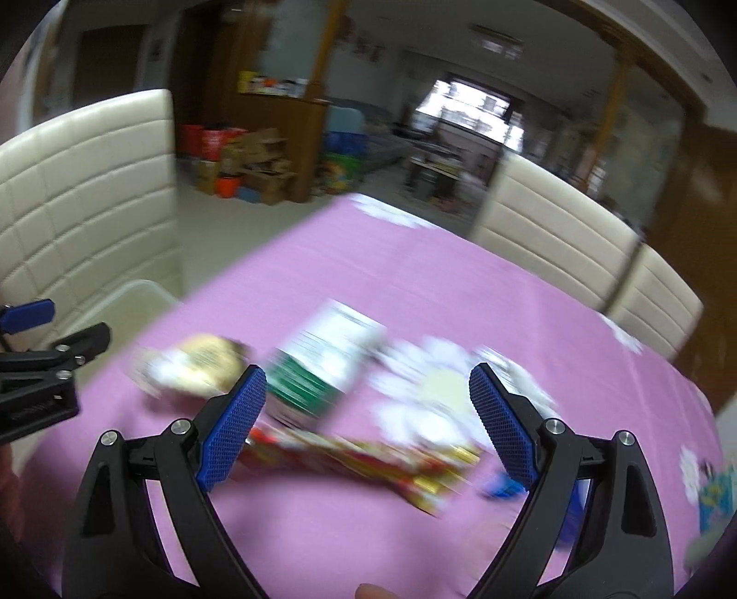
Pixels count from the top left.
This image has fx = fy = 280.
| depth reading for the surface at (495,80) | 3.830m |
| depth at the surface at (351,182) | 2.508m |
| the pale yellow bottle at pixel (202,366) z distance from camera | 0.159m |
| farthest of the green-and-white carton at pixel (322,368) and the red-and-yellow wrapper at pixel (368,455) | the green-and-white carton |
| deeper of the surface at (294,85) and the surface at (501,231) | the surface at (294,85) |
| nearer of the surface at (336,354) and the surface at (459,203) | the surface at (336,354) |
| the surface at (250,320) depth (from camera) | 0.246m |
